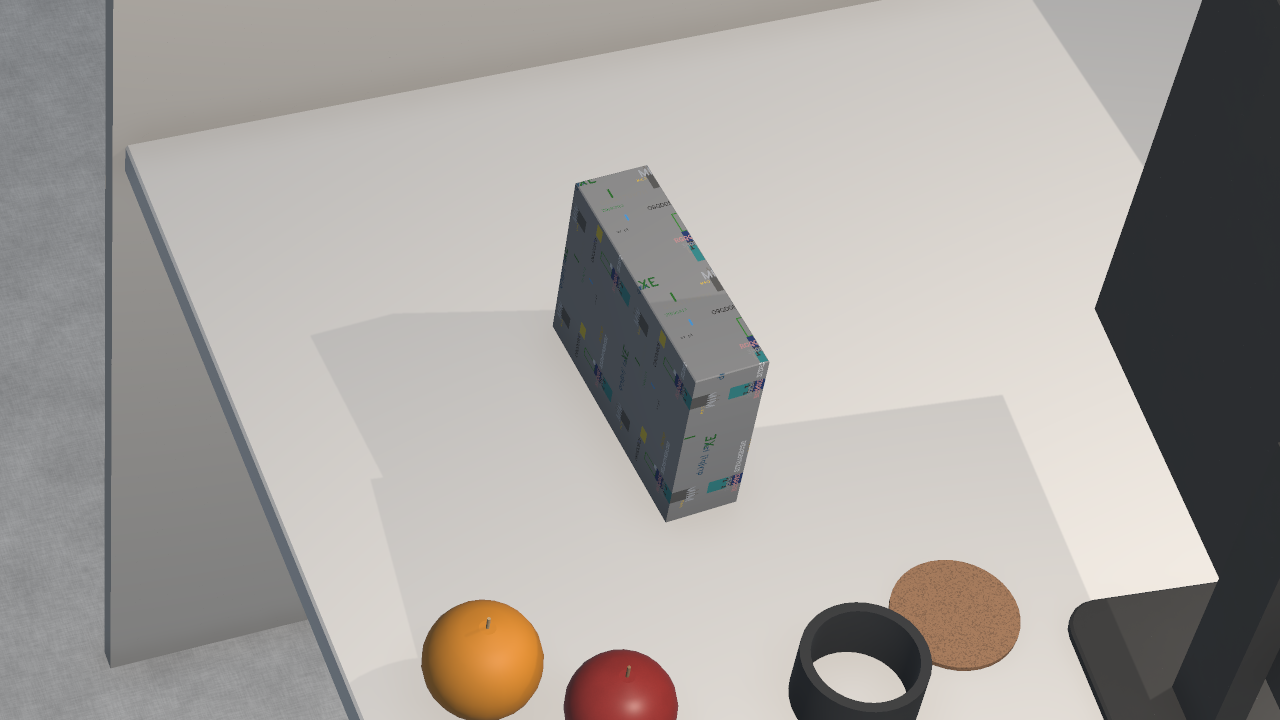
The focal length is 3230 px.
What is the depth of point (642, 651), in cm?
222.6
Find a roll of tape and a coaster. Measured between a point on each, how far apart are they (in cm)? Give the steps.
Roll of tape: at (868, 639), depth ≈ 223.5 cm
Coaster: at (958, 613), depth ≈ 227.7 cm
Offset across the image ≈ 6.8 cm
Depth offset = 227.7 - 223.5 = 4.2 cm
Straight-line distance = √(offset across the image² + depth offset²) = √(6.8² + 4.2²) = 8.0 cm
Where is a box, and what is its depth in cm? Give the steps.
Location: (658, 343)
Edges: (574, 193), (740, 482)
Apparent span = √((740 - 574)² + (482 - 193)²) = 333 px
True span ≈ 23.8 cm
Distance from the camera = focal length × true span / apparent span = 3230 × 23.8 / 333 = 230.9 cm
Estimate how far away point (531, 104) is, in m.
2.562
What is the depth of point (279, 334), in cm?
237.2
